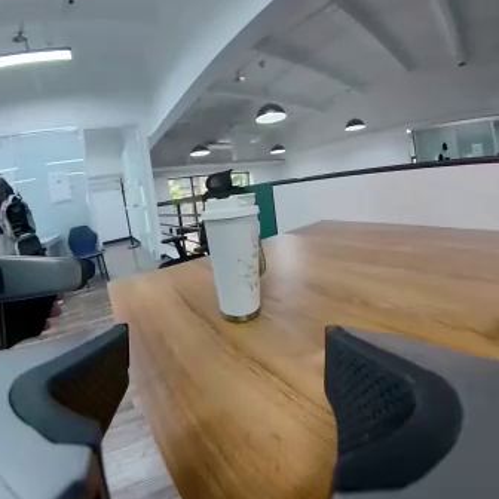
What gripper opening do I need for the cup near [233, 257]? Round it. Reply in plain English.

Something like 3 inches.

